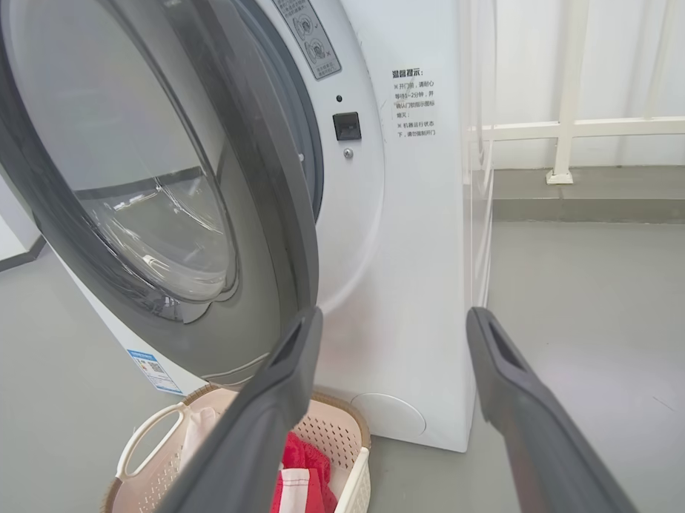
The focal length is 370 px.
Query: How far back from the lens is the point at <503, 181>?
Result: 49.0 inches or so.
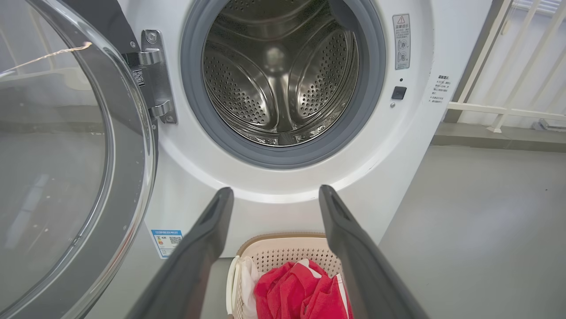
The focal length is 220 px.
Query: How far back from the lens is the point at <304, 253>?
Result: 22.3 inches or so.
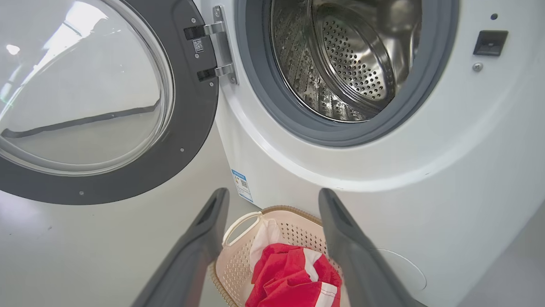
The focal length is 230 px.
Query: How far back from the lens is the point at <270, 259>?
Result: 17.7 inches or so.
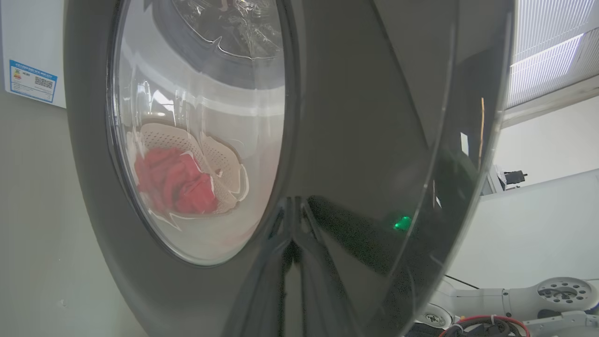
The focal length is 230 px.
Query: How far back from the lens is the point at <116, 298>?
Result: 20.8 inches or so.
